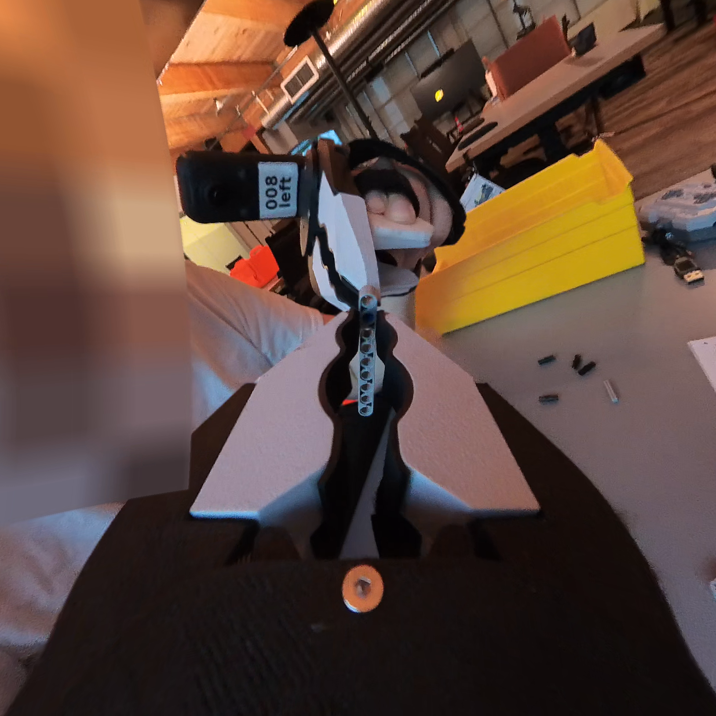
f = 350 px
point (x=508, y=409) distance to camera: 8.6 cm
viewer distance to point (x=670, y=370): 27.5 cm
depth to point (x=301, y=451): 7.7 cm
point (x=306, y=296) depth from viewpoint: 275.0 cm
